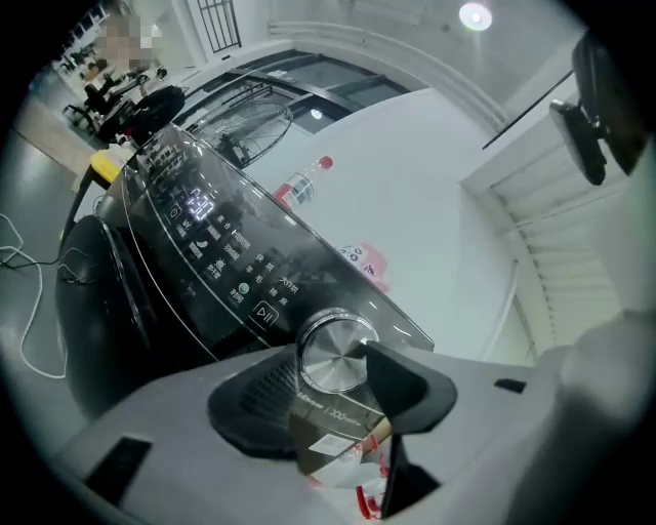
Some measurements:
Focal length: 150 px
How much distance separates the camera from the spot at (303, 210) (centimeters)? 91.2
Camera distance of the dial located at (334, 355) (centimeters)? 10.6
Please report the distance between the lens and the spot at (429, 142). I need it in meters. 1.109
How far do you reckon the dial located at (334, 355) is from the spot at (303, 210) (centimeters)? 91.2
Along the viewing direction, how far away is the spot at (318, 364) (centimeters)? 10.3
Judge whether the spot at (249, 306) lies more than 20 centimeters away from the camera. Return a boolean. false
